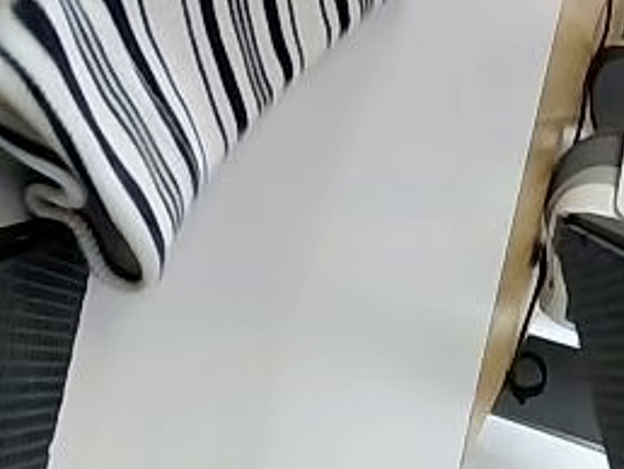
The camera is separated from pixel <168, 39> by 10cm.
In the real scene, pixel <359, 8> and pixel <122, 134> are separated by 7cm, point to point.
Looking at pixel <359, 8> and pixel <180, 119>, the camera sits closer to pixel <180, 119>.
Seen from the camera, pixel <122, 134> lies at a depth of 9cm.
